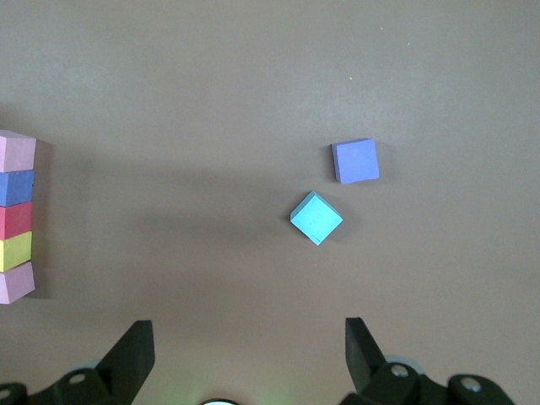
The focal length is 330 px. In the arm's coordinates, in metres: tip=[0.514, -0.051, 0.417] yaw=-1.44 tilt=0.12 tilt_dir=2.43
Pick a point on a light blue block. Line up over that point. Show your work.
Light blue block: at (314, 217)
Where the gripper would land: (284, 191)
Offset right in the picture ≈ 0.050 m
Offset up in the picture ≈ -0.032 m
Picture right, in the arm's axes = (cos(yaw), sin(yaw)) = (cos(-1.44), sin(-1.44)) = (0.130, -0.991)
Picture up, in the arm's axes = (-sin(yaw), cos(yaw)) = (0.991, 0.130)
Move = offset right × picture right + offset up × picture up = 0.050 × (0.130, -0.991) + (-0.032) × (0.991, 0.130) = (-0.025, -0.054) m
New position = tip + move = (0.514, -0.051) + (-0.025, -0.054) = (0.489, -0.105) m
Distance to move = √((-0.025)² + (-0.054)²) = 0.060 m
Lined up already (within 0.02 m)? 0.060 ≥ 0.02, so no
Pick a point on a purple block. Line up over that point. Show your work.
Purple block: at (355, 156)
Where the gripper would land: (284, 191)
Offset right in the picture ≈ 0.111 m
Offset up in the picture ≈ 0.064 m
Picture right, in the arm's axes = (cos(yaw), sin(yaw)) = (cos(-1.44), sin(-1.44)) = (0.130, -0.991)
Picture up, in the arm's axes = (-sin(yaw), cos(yaw)) = (0.991, 0.130)
Move = offset right × picture right + offset up × picture up = 0.111 × (0.130, -0.991) + 0.064 × (0.991, 0.130) = (0.078, -0.102) m
New position = tip + move = (0.514, -0.051) + (0.078, -0.102) = (0.592, -0.153) m
Distance to move = √(0.078² + (-0.102)²) = 0.128 m
Lined up already (within 0.02 m)? 0.128 ≥ 0.02, so no
